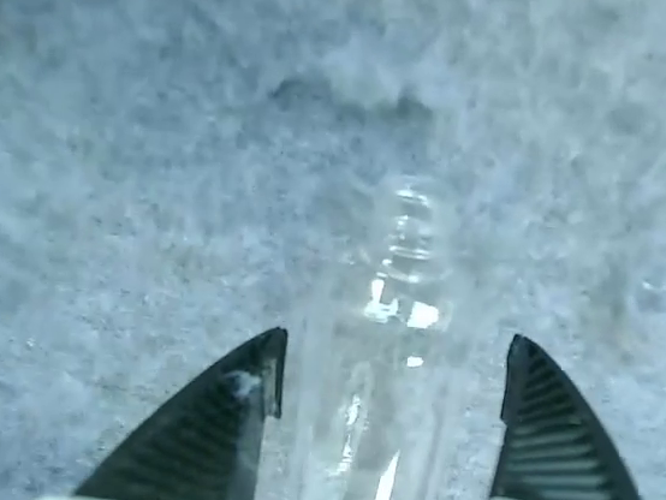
Operator: The spot at (x=569, y=265) is how far from the camera? Answer in cm. Reply in plain English.
Robot: As far as I can tell, the spot at (x=569, y=265) is 14.3 centimeters from the camera.
Operator: Is the spot at (x=41, y=218) nearer the camera than the spot at (x=348, y=59), or is it the reverse? Reply in plain English.
Robot: The spot at (x=41, y=218) and the spot at (x=348, y=59) differ in depth, and the closer of them is the spot at (x=348, y=59).
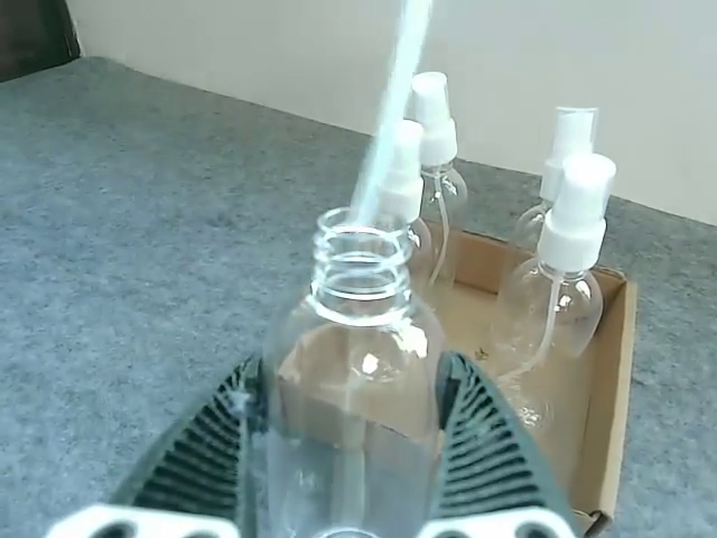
Operator: The uncapped bottle at pixel (x=355, y=303) is how far from the camera? Answer in cm. Reply in plain English.
Robot: As far as I can tell, the uncapped bottle at pixel (x=355, y=303) is 10.1 centimeters from the camera.
Operator: Is the cardboard box at pixel (x=613, y=370) nearer the camera than the spot at (x=352, y=33), or is it the reverse? Reply in plain English.
Robot: The cardboard box at pixel (x=613, y=370) and the spot at (x=352, y=33) differ in depth, and the closer of them is the cardboard box at pixel (x=613, y=370).
